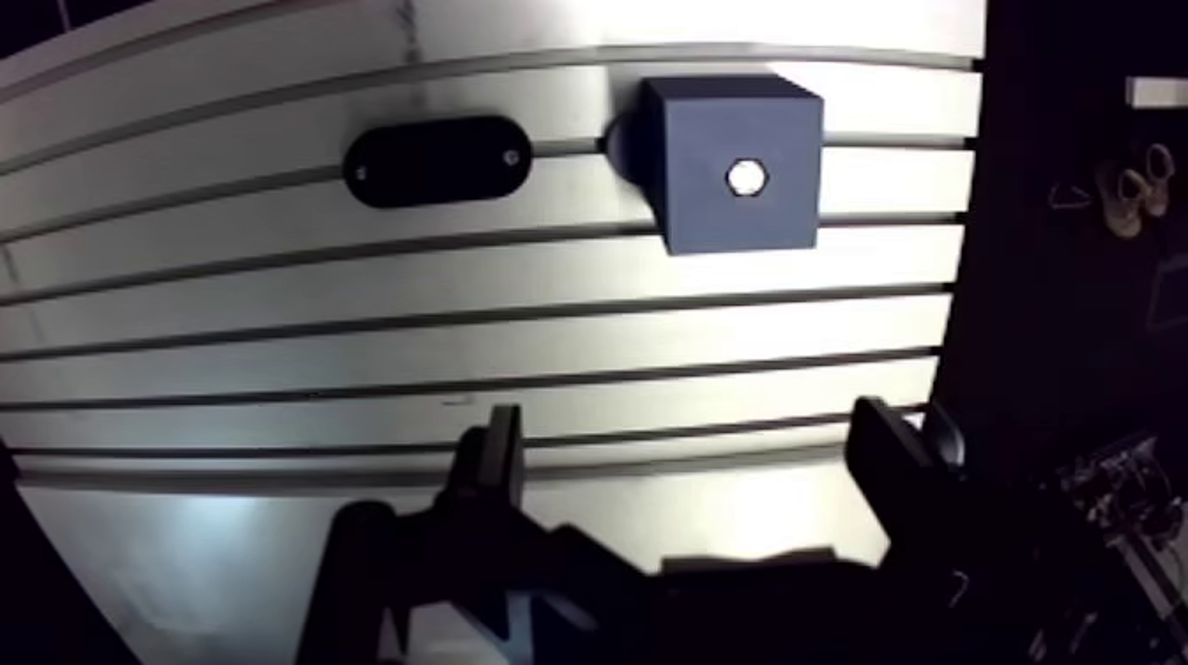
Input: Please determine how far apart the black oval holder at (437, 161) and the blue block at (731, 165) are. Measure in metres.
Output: Approx. 0.154 metres
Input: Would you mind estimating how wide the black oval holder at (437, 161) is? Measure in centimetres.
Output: Approx. 4.7 centimetres
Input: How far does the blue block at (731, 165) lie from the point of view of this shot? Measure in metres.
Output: Approx. 0.292 metres
